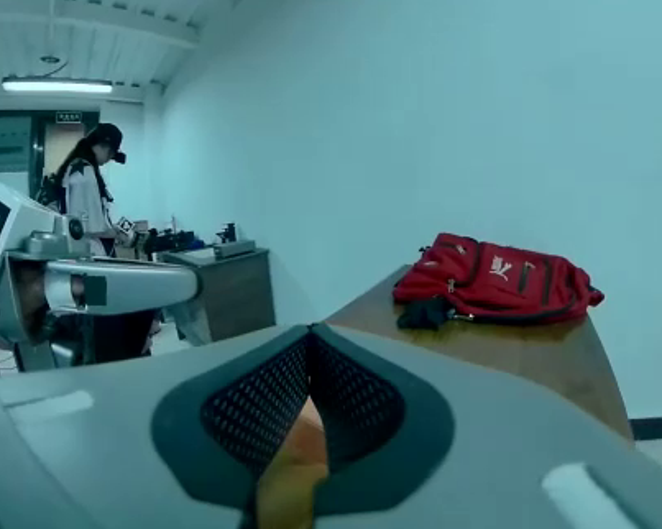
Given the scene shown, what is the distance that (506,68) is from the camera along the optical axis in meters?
0.56

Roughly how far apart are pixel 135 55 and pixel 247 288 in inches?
110.64

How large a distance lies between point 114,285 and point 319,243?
44.66 inches

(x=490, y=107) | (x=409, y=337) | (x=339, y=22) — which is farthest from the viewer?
(x=339, y=22)

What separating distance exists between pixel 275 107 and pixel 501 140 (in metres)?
1.15

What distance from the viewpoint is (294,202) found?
4.232 ft

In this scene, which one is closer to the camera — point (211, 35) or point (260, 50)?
point (260, 50)

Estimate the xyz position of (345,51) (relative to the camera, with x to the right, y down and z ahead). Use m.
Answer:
(0.082, -0.938, 0.853)

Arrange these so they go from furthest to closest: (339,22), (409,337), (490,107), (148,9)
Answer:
(148,9), (339,22), (490,107), (409,337)

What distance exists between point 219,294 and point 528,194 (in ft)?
4.81

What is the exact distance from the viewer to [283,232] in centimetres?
140.4

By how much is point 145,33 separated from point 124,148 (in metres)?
1.79

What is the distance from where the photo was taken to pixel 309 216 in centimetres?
125.0

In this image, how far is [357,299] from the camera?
28.89 inches

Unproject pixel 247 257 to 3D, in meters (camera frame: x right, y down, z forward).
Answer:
(-0.493, -0.034, 1.426)

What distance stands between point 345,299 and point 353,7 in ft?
4.61

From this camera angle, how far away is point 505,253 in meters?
0.60

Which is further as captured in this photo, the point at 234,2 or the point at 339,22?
the point at 234,2

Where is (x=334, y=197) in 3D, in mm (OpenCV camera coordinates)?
(17, -308, 1125)

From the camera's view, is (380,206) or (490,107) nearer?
(490,107)

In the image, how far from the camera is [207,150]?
1.74 m

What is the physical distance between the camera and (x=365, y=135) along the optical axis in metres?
0.94

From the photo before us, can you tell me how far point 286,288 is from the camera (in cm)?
150.6
